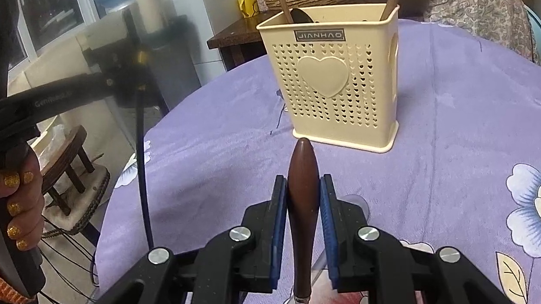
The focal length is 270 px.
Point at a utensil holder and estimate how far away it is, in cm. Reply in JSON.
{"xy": [335, 66], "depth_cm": 25.8}
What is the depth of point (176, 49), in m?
1.014
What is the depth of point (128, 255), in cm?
23.0
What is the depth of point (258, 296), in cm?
18.7
